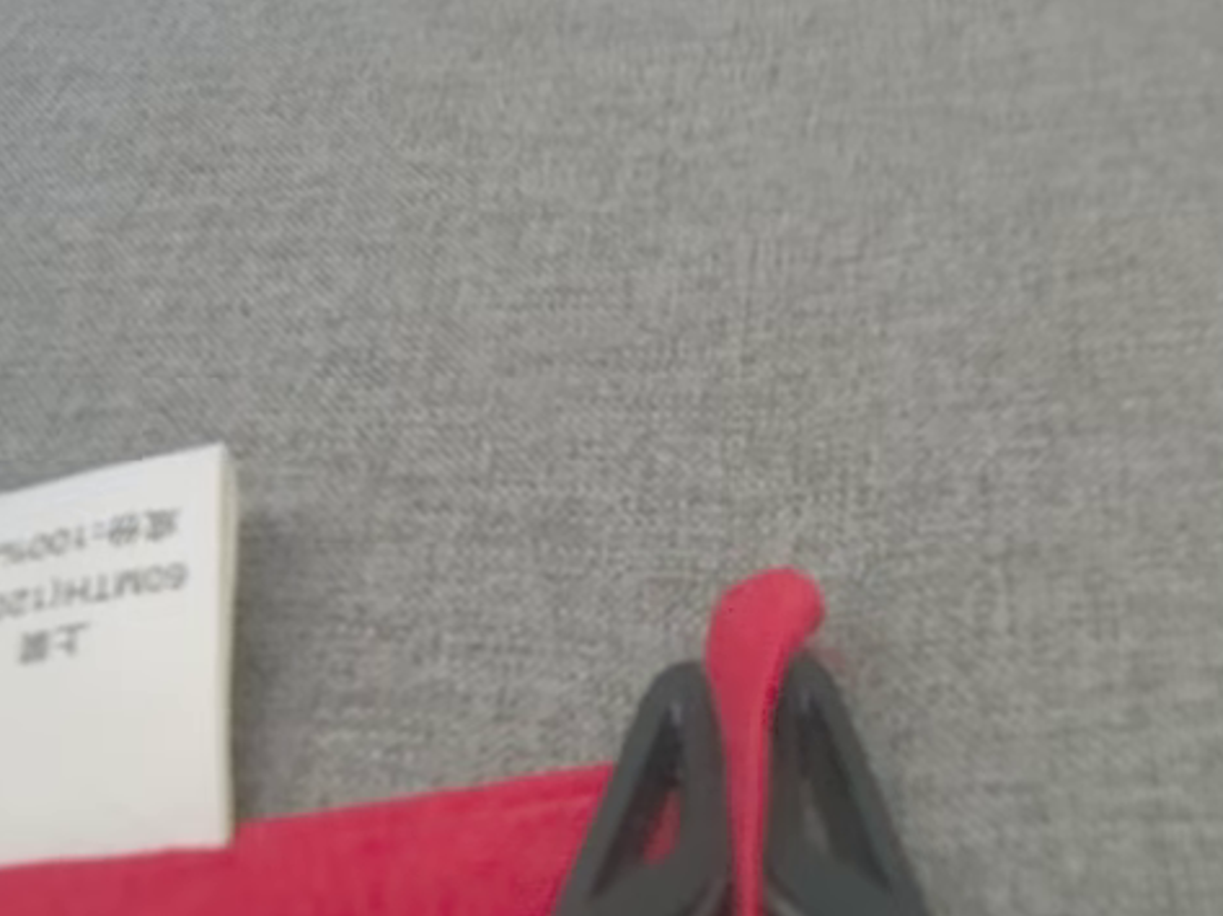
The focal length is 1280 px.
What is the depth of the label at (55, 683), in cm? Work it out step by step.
Actual size ≈ 3.0 cm
Edge pixels: (55, 479), (55, 860)
Apparent size = 860 - 479 = 381 px
Distance = focal length × actual size / apparent size = 1280 × 3.0 / 381 = 10.1 cm
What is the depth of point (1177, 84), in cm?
11.7
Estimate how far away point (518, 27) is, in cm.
14.2
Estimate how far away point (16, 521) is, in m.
0.10
